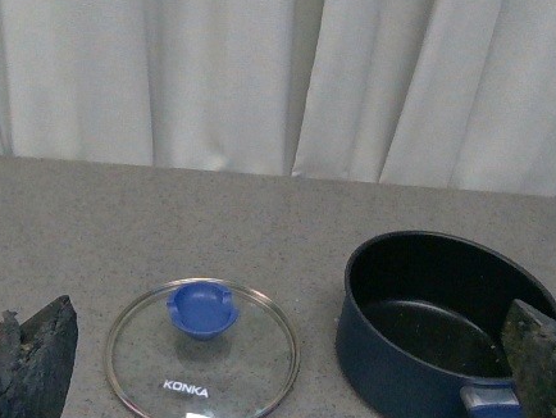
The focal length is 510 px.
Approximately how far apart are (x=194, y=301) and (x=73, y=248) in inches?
7.82

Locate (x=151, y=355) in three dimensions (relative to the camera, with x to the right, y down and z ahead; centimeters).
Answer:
(-10.9, 12.7, 43.2)

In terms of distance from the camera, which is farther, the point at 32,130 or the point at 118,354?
the point at 32,130

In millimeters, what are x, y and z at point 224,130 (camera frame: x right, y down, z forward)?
(-73, -107, 695)

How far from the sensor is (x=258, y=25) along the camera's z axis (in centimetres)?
61.7

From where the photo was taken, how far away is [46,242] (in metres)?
0.551

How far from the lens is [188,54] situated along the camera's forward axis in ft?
2.121

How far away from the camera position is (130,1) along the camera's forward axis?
0.602 meters

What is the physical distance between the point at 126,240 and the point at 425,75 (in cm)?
41.4

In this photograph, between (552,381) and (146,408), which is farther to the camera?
(146,408)

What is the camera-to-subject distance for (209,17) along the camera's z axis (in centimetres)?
62.0

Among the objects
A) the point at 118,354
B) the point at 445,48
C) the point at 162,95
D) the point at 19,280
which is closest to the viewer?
the point at 118,354

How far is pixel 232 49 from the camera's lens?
0.635 metres

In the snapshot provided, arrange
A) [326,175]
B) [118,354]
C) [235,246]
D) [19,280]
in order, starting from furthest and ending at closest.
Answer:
[326,175]
[235,246]
[19,280]
[118,354]

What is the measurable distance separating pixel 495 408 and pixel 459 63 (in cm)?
44.0

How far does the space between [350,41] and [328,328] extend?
0.344m

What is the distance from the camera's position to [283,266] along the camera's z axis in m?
0.562

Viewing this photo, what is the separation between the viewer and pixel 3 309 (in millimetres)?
460

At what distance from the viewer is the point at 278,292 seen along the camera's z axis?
0.524 metres

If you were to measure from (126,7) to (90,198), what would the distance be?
0.778 feet

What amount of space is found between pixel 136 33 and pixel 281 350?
0.421 m

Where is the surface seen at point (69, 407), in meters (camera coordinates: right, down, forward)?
(-0.162, 0.154, 0.382)

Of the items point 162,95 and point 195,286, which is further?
point 162,95
